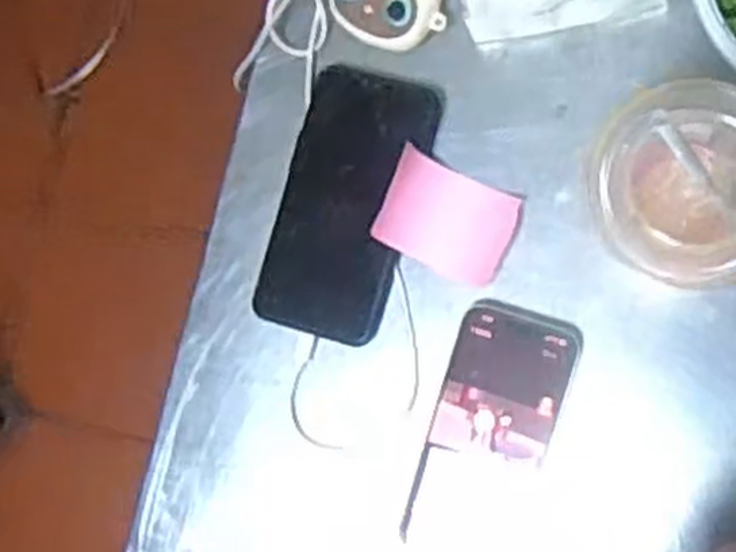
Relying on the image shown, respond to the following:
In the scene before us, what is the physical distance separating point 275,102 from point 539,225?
0.592 feet

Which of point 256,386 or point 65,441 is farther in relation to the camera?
point 65,441

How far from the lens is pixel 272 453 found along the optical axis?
0.63 meters

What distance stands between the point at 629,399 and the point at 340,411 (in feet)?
0.56

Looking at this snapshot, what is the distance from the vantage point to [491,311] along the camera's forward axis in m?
0.59

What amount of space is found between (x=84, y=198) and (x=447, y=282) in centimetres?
116.2

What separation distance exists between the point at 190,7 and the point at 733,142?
1429 millimetres

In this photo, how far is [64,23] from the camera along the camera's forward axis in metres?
1.62

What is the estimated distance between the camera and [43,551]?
65.55 inches

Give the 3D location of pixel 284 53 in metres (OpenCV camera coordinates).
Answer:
(-0.050, -0.138, 0.641)

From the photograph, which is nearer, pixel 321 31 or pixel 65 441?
pixel 321 31

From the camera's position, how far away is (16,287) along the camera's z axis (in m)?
1.62

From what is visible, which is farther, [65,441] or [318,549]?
[65,441]

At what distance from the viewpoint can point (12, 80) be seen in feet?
5.43

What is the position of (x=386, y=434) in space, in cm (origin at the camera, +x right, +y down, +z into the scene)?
(1.2, 9.2, 60.5)

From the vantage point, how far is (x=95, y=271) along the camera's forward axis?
5.482 ft

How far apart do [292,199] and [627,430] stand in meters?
0.24

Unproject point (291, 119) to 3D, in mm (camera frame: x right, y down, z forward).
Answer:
(-46, -96, 637)

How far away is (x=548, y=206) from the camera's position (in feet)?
1.97

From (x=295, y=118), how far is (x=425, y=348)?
163mm

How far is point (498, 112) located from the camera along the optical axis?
610 mm
